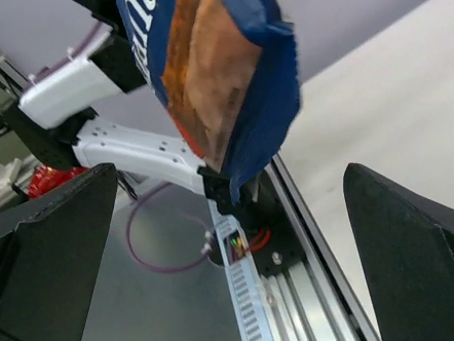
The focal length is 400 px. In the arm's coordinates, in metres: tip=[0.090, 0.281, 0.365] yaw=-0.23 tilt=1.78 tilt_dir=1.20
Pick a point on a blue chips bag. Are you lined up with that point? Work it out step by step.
Blue chips bag: pixel (214, 44)
Spot straight below the gripper: below the picture
Offset right in the picture ≈ 0.020 m
Offset up in the picture ≈ 0.016 m
Picture right, in the arm's axes = (cos(yaw), sin(yaw)) = (cos(-0.23), sin(-0.23)) = (0.974, -0.228)
Picture up, in the arm's axes = (-sin(yaw), cos(yaw)) = (0.228, 0.974)
Move = offset right × picture right + offset up × picture up = 0.020 × (0.974, -0.228) + 0.016 × (0.228, 0.974) = (0.023, 0.011) m
New position = tip + move = (0.090, 0.281) + (0.023, 0.011) = (0.113, 0.292) m
Distance to move = √(0.023² + 0.011²) = 0.025 m
Lined up (within 0.02 m)? 0.025 ≥ 0.02, so no
